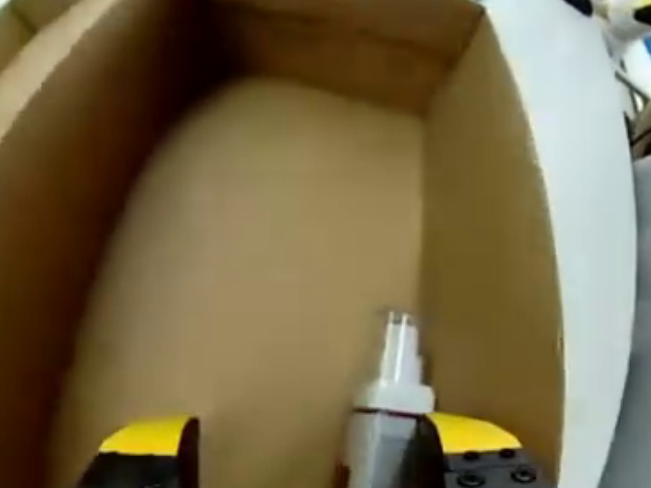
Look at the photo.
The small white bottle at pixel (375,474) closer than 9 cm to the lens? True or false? false
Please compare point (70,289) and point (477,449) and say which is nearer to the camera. point (477,449)
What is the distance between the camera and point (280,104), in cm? 20.4 cm
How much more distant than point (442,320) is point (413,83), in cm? 5.6 cm
